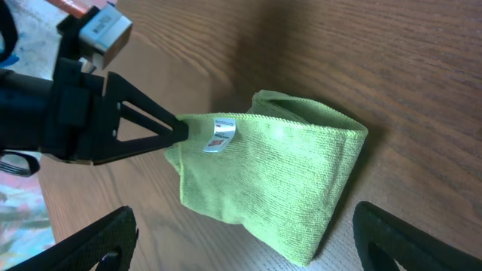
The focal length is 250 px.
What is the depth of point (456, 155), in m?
0.17
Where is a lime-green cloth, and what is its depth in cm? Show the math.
Pixel: (265, 185)
Edges: (190, 129), (338, 197)
Span in pixels = sqrt((338 - 190)^2 + (197 - 129)^2) = 163 px
Real span ≈ 13.9 cm
Distance = focal length * real span / span in pixels = 250 * 13.9 / 163 = 21.3 cm
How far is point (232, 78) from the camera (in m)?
0.32
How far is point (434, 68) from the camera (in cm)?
19.4
